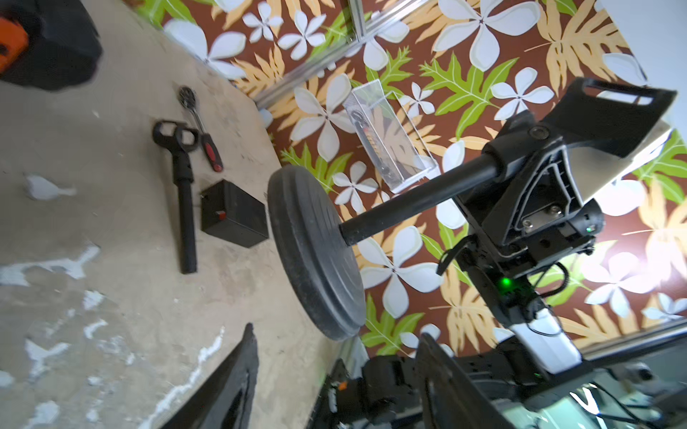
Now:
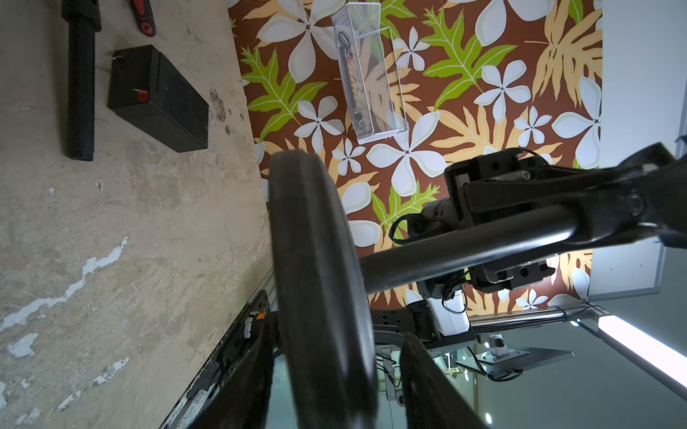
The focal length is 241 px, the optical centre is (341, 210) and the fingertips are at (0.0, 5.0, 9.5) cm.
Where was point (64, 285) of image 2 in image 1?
[188, 373]
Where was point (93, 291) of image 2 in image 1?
[206, 376]
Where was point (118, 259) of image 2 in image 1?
[220, 346]
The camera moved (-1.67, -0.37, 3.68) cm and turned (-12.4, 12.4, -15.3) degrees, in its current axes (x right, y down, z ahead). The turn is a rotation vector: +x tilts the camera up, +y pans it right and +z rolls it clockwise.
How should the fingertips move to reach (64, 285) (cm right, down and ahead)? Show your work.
In image 1: (188, 373)
Lens distortion: small, but non-square pixels can throw off triangulation
Estimated depth ≈ 19.6 cm
Right of the camera ≈ -22.6 cm
Down from the camera ≈ 5.7 cm
From the fingertips = (right, down, depth) - fingertips = (-22.6, 5.7, 19.6) - (0.0, 5.0, 9.5) = (-22.6, 0.7, 10.1) cm
Would closing now pinch that exact spot? no
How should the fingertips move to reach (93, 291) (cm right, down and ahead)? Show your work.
In image 1: (206, 376)
Lens distortion: small, but non-square pixels can throw off triangulation
Estimated depth ≈ 21.7 cm
Right of the camera ≈ -22.4 cm
Down from the camera ≈ 6.8 cm
From the fingertips = (right, down, depth) - fingertips = (-22.4, 6.8, 21.7) - (0.0, 5.0, 9.5) = (-22.4, 1.8, 12.2) cm
Would closing now pinch that exact spot? no
